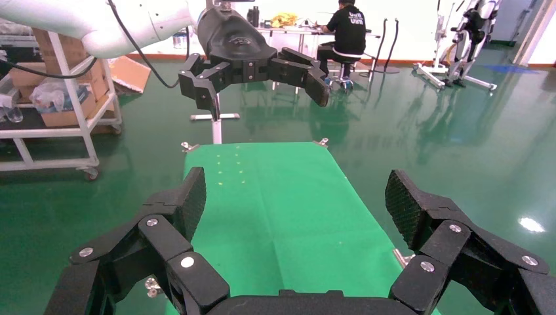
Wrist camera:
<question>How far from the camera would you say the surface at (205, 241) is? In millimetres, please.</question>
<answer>It's roughly 736 mm from the lens.</answer>
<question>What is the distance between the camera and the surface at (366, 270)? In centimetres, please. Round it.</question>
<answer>It's about 66 cm away.</answer>
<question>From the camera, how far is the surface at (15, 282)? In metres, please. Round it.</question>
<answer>Depth: 1.30 m.</answer>
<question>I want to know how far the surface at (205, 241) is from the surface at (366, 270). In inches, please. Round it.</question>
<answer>Best guess: 16 in.</answer>
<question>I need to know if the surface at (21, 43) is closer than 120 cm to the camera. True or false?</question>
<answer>false</answer>
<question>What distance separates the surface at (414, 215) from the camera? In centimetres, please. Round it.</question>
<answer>It's about 12 cm away.</answer>
